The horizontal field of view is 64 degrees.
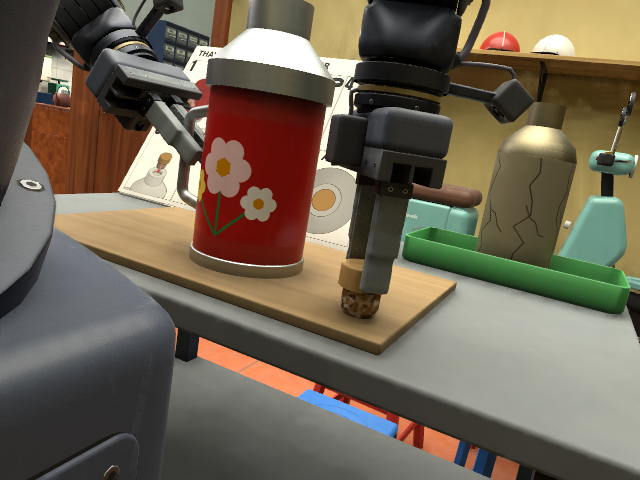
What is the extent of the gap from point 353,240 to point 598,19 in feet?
9.665

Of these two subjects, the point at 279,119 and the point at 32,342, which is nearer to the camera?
the point at 32,342

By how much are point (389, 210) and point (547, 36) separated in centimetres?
274.1

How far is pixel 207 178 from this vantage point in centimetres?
46.7

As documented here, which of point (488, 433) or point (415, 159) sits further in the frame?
point (415, 159)

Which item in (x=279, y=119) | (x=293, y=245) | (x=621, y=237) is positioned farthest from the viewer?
(x=621, y=237)

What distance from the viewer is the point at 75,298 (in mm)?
104

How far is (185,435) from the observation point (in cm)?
78.4

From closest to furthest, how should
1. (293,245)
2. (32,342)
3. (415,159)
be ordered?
(32,342), (415,159), (293,245)

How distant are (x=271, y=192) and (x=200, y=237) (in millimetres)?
83

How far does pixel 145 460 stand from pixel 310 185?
1.297ft

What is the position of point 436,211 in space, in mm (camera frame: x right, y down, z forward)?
(558, -136, 2463)

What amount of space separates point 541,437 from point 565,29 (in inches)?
119.54

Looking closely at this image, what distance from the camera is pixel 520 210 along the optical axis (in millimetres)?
633

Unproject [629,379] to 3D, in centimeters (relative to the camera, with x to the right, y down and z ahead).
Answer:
(24.0, 10.8, 39.9)

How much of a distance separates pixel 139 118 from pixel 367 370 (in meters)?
0.387

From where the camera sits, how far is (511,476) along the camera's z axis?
5.001 feet

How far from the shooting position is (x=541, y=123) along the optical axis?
0.637m

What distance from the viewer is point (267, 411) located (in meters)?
0.887

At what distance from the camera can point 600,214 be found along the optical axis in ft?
6.998

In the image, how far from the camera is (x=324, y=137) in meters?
0.746

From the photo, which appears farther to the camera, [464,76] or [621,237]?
[464,76]

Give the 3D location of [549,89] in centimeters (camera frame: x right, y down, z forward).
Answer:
(127.2, -83.4, 285.0)
